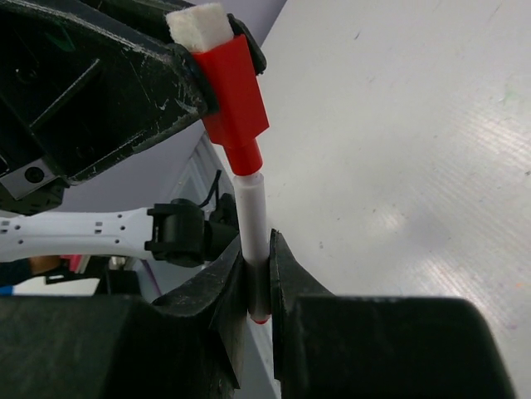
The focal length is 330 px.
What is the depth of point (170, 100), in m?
0.074
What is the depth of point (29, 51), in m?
0.108
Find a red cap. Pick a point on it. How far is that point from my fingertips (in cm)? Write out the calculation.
Where the fingertips would meet: at (260, 238), depth ≈ 14.9 cm
Red cap: at (233, 128), depth ≈ 7.6 cm
Ahead = object depth − fingertip depth = 7.6 − 14.9 = -7.3 cm
Right of the fingertips ≈ -0.4 cm
Down from the fingertips ≈ -3.5 cm
Total distance = √(ahead² + right² + down²) = √((-7.3)² + (-0.4)² + (-3.5)²) = 8.1 cm
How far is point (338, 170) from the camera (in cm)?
41.6
